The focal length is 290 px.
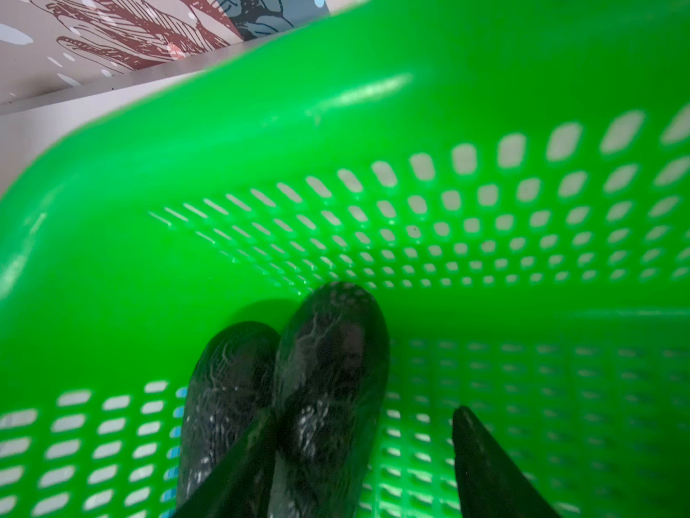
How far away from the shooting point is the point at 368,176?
0.192 feet

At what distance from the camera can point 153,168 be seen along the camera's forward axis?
67mm

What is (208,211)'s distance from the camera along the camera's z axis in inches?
2.97

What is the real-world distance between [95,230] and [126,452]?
0.262ft

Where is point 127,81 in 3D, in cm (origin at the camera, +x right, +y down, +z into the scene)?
(-22.5, -17.2, 31.7)

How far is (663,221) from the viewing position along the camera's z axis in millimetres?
58

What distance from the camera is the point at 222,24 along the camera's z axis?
0.25 metres

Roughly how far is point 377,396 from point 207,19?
301mm

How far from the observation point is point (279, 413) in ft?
0.29

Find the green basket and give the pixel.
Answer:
[401, 112]

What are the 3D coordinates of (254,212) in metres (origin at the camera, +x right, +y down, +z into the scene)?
(-0.022, -0.011, 0.073)

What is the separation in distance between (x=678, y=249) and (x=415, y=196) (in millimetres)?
66

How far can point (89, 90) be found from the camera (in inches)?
13.96

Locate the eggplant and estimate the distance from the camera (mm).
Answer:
(334,349), 86 mm

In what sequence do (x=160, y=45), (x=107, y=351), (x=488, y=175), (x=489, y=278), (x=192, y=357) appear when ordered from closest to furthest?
(x=488, y=175) → (x=489, y=278) → (x=107, y=351) → (x=192, y=357) → (x=160, y=45)

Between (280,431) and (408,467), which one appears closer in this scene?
(280,431)

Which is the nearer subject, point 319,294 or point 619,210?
point 619,210

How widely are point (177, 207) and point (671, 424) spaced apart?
0.495 feet

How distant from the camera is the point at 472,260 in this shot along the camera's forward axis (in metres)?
0.08
